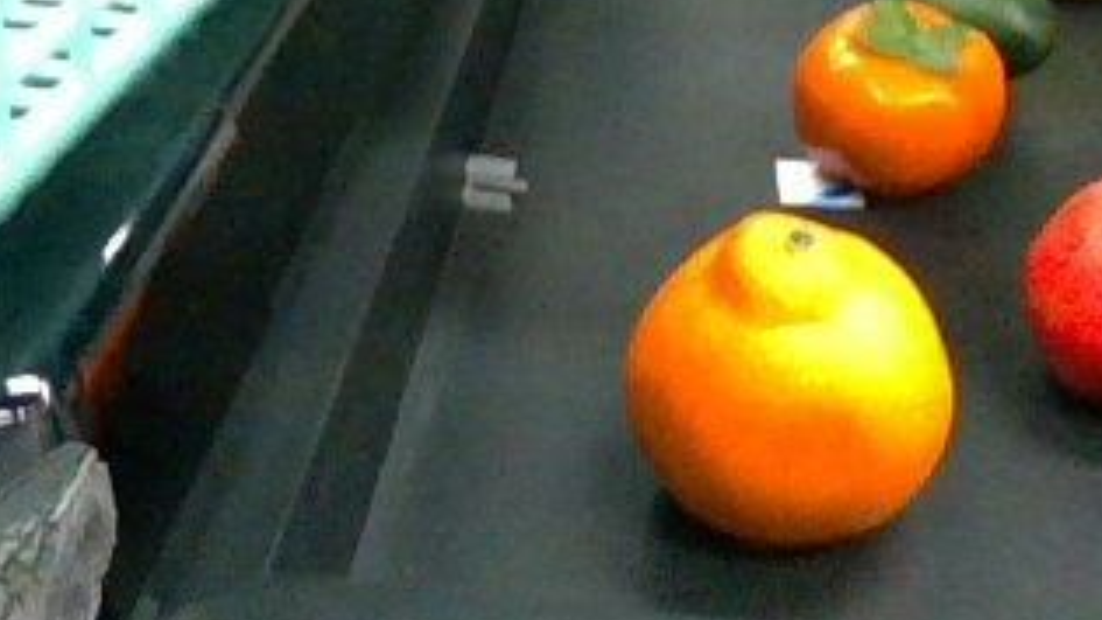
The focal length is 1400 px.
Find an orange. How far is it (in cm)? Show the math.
Location: (788, 373)
Endpoints: (674, 270), (906, 503)
Size in the image = sqrt((906 - 674)^2 + (503 - 270)^2) = 329 px
Real size ≈ 9.6 cm
Depth = focal length * real size / size in the image = 1400 * 9.6 / 329 = 40.9 cm
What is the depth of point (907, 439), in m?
0.396
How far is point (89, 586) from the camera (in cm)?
9.8
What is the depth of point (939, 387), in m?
0.408
